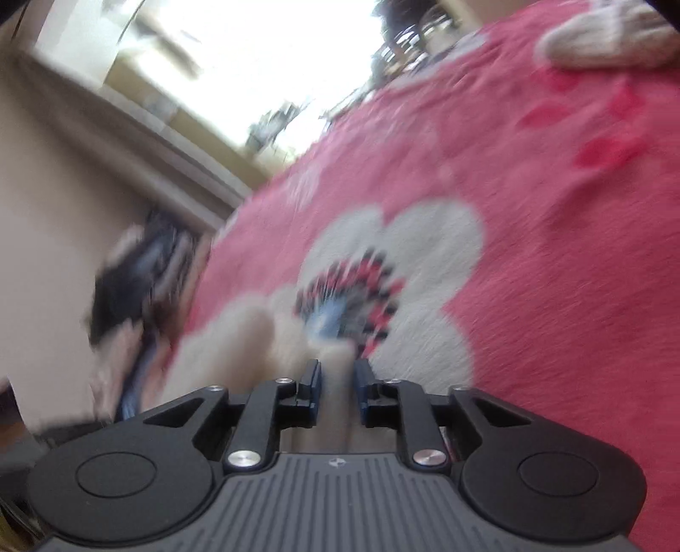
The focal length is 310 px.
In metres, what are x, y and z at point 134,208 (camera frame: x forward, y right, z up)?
(1.469, -1.139, 0.464)

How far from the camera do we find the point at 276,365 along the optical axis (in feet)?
0.521

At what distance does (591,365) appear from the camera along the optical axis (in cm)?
9.4

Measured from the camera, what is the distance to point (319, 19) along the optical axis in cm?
213.3

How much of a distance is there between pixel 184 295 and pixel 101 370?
0.231 m

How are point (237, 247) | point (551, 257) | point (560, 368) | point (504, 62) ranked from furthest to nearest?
point (237, 247) > point (504, 62) > point (551, 257) > point (560, 368)

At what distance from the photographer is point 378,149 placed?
36.5 centimetres

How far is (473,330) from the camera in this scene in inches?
5.84

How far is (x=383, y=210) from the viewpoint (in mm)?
281

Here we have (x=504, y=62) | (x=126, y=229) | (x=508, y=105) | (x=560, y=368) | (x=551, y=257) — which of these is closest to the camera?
(x=560, y=368)

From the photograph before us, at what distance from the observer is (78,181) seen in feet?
3.958

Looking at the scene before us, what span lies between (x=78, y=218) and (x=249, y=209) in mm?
1246

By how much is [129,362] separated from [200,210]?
48.97 inches

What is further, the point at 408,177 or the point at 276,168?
the point at 276,168

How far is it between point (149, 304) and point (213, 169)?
51.75 inches

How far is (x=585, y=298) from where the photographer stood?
0.111 metres

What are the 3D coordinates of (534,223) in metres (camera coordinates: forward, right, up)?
(0.155, 0.113, 0.039)

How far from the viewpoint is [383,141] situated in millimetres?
368

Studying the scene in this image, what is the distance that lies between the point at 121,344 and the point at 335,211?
39.8 centimetres

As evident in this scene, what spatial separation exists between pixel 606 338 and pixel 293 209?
0.421 metres

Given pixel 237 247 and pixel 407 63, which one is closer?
pixel 237 247

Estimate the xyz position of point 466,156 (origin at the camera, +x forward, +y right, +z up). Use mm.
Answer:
(241, 111, 117)

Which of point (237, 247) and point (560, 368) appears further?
point (237, 247)
